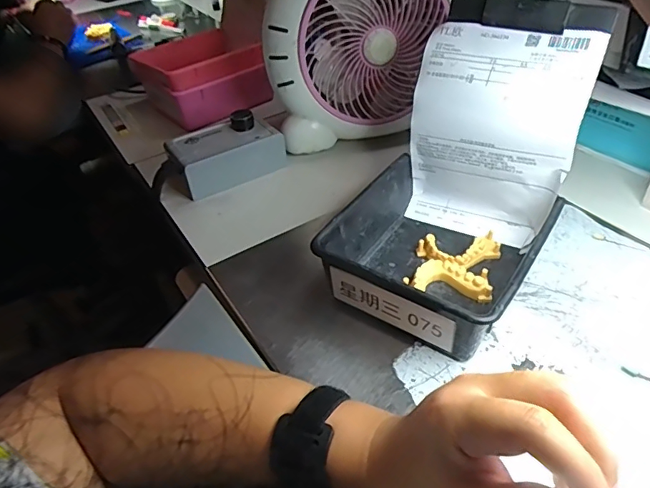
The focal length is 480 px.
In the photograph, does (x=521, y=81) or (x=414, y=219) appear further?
(x=414, y=219)

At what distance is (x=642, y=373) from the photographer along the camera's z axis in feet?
1.207

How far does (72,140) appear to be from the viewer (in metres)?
0.924

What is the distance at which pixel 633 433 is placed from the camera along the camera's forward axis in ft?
1.086

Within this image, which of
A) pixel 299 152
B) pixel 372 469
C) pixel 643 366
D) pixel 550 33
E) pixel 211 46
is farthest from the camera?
pixel 211 46

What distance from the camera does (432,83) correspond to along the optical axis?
0.457m

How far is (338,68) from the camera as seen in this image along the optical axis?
604mm

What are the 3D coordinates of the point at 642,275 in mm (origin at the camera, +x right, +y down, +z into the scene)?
(292, 29, 446)

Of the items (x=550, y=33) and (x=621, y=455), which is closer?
(x=621, y=455)

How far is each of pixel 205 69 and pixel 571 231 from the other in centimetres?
52.2

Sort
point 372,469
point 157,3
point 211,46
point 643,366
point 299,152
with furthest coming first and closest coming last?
1. point 157,3
2. point 211,46
3. point 299,152
4. point 643,366
5. point 372,469

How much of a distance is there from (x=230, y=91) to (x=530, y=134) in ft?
1.560

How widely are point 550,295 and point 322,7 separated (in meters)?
0.398

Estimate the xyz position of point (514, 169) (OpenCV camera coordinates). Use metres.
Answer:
(0.176, -0.069, 0.450)

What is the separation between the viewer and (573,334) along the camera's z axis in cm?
40.1

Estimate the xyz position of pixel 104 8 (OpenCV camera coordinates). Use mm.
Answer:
(-575, -611, 1261)

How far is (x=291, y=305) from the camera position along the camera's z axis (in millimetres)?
447

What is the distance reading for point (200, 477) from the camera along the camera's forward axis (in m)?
0.280

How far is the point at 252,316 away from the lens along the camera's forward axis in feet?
1.449

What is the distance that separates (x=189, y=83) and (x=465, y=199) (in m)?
0.421

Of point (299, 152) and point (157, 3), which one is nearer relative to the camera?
point (299, 152)

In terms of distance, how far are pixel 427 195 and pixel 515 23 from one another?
0.184 metres

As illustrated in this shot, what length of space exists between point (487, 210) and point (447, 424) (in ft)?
1.042
